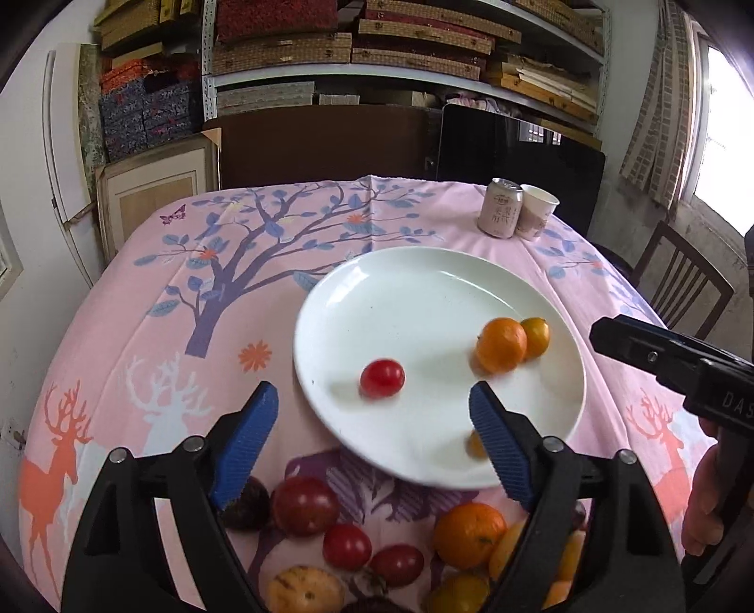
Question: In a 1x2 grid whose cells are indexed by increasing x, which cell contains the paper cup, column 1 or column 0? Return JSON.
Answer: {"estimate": "column 1"}

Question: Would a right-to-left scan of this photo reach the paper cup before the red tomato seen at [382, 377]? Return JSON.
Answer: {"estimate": "yes"}

